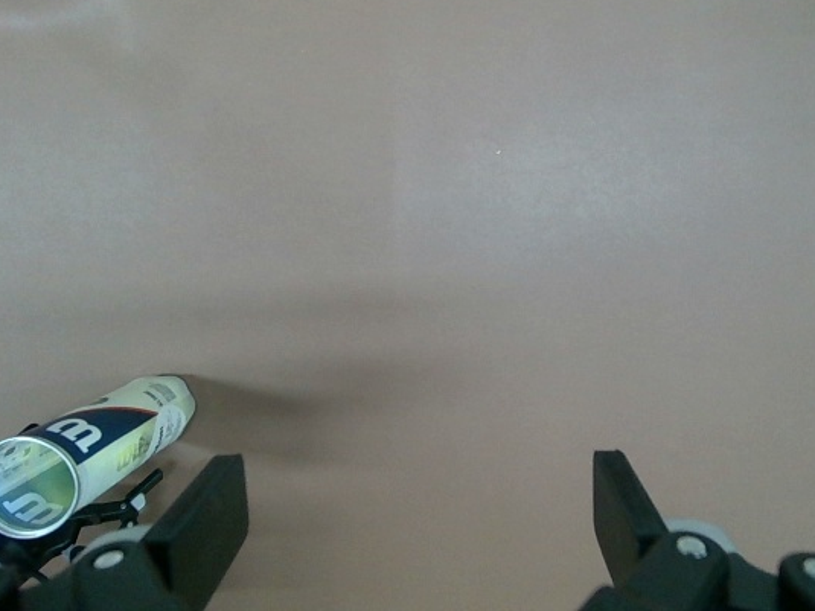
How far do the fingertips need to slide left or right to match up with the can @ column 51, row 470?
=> Left 12.2 in
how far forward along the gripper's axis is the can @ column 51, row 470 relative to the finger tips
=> Roughly 11.3 in
